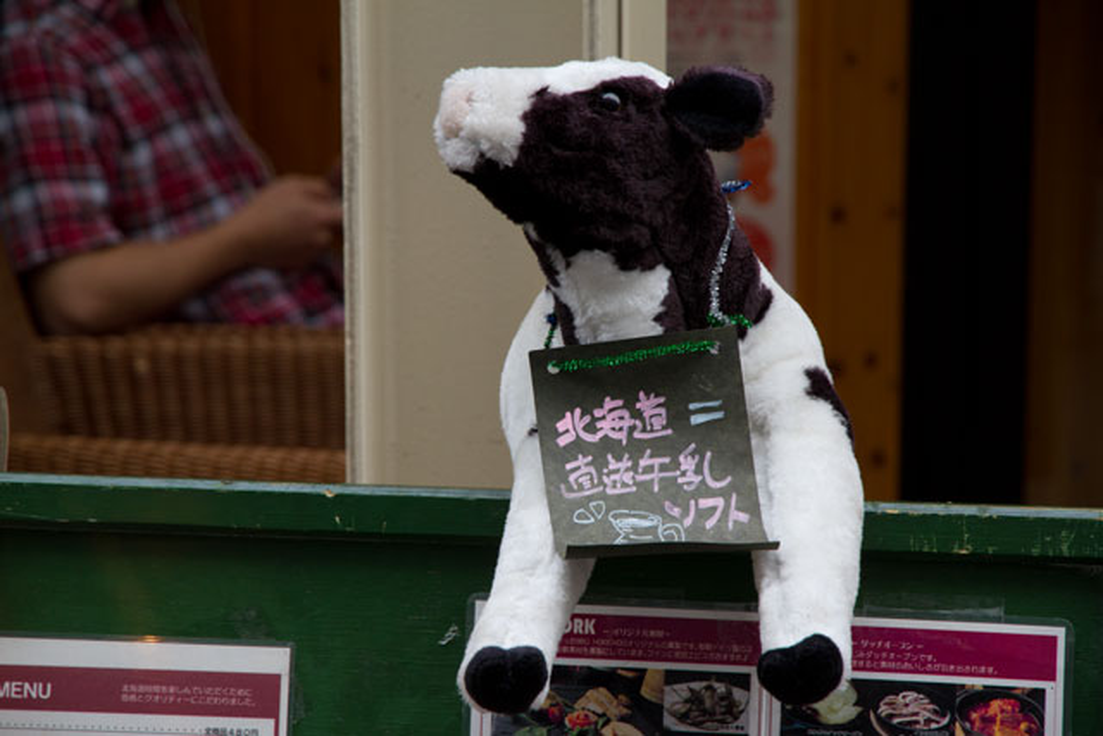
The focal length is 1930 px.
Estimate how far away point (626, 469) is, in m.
1.75
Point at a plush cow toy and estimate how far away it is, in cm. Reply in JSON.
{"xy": [647, 281], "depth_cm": 172.6}
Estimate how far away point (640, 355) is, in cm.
174.3
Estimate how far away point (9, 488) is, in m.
1.95
